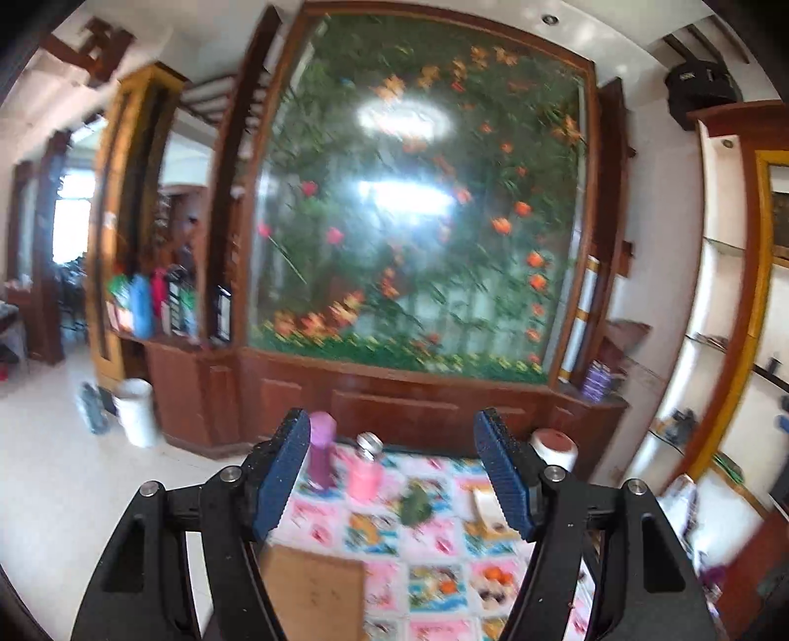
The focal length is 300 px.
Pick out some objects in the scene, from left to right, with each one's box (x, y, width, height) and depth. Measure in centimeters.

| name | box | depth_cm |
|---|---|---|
| blue bottle | [129, 273, 25, 67] | 128.7 |
| pink bottle | [151, 268, 16, 51] | 148.9 |
| glass display case | [247, 13, 343, 370] | 137.1 |
| purple bottle | [307, 412, 29, 78] | 68.0 |
| pink bottle | [347, 432, 37, 70] | 67.2 |
| green leaf | [400, 485, 32, 42] | 66.0 |
| white container | [530, 428, 48, 43] | 137.0 |

